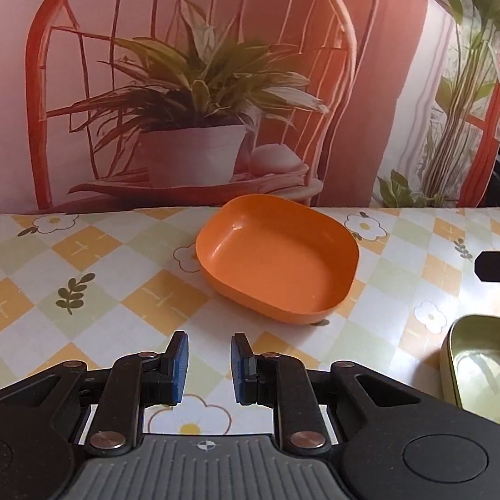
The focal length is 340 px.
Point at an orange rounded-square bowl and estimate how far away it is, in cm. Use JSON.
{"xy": [272, 254], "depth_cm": 34.4}
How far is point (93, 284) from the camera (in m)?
0.31
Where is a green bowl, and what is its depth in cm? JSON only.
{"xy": [477, 361], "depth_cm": 25.1}
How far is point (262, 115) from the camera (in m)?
0.42
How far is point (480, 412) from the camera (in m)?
0.21
